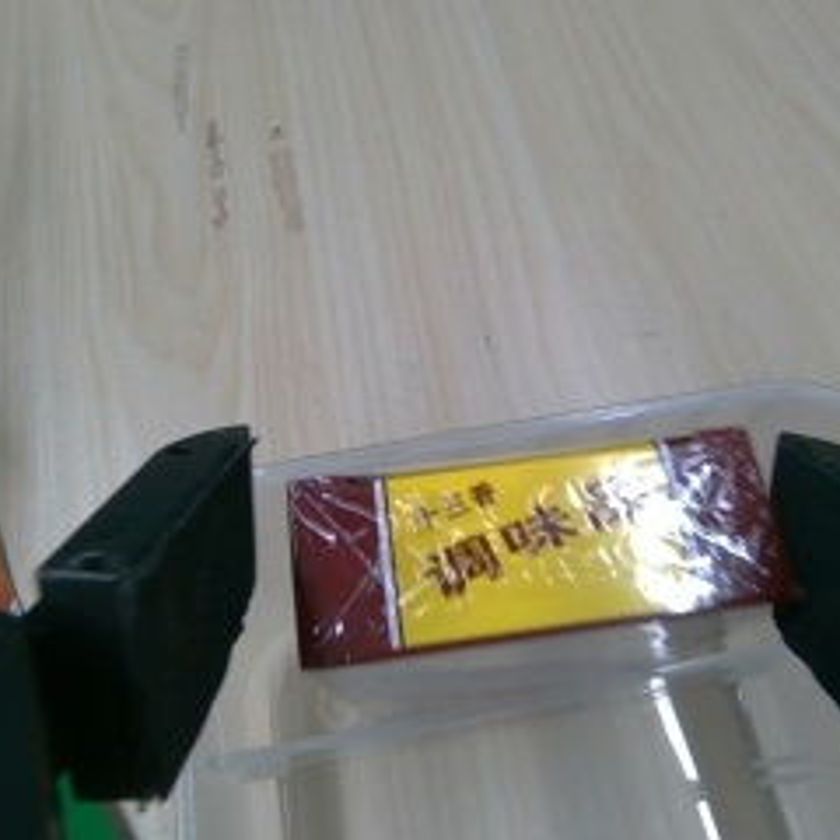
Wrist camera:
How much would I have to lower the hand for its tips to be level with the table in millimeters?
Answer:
108 millimetres.
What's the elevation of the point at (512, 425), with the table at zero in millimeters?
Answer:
0 millimetres.
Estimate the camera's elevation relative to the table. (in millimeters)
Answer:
213 millimetres.
